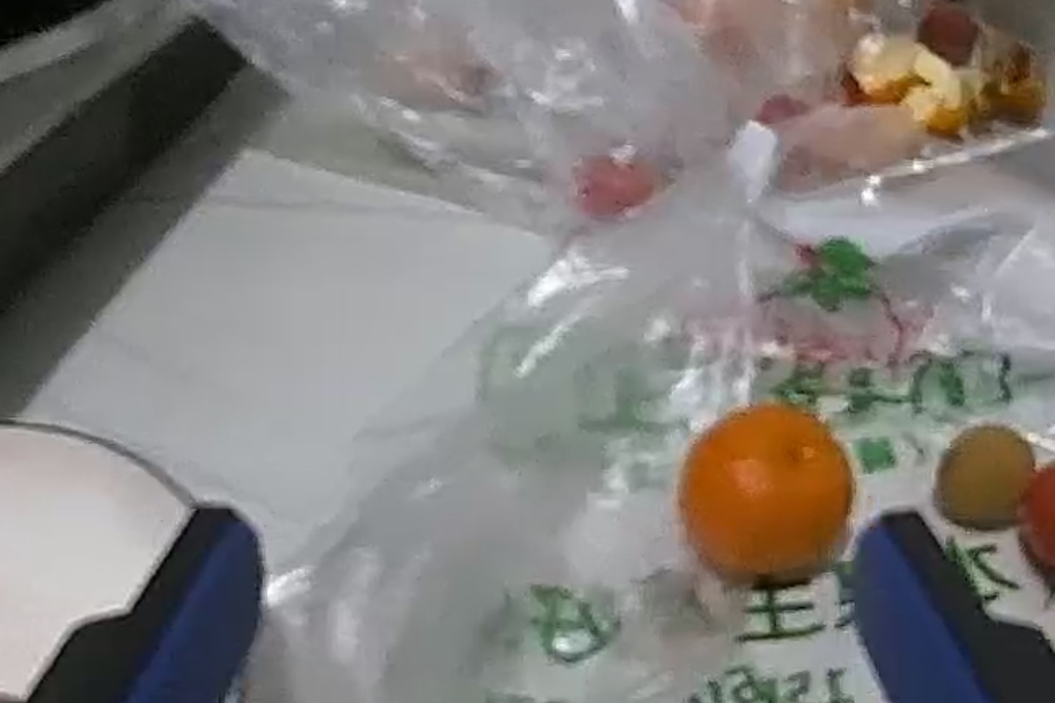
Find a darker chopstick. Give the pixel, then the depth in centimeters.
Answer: darker chopstick not visible
